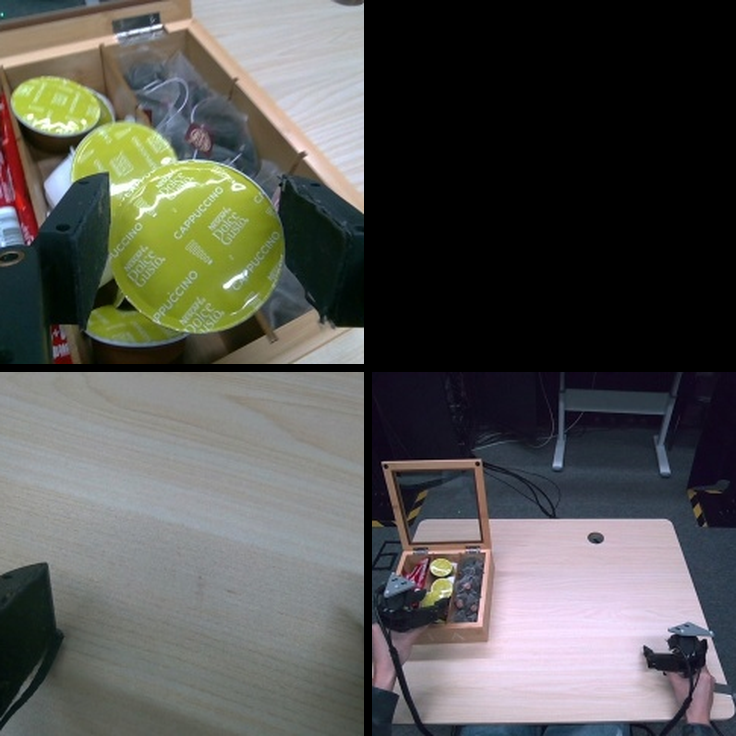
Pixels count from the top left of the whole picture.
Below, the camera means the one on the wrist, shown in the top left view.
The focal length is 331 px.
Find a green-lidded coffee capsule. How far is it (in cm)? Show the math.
Pixel: (194, 242)
Edge pixels: (109, 247), (284, 247)
Size in pixels = 284 - 109 = 175 px
Physical size ≈ 4.5 cm
Distance from the camera = focal length × physical size / size in pixels = 331 × 4.5 / 175 = 8.5 cm
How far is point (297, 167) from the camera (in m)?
0.183
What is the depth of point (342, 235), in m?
0.070
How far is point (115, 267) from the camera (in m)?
0.084
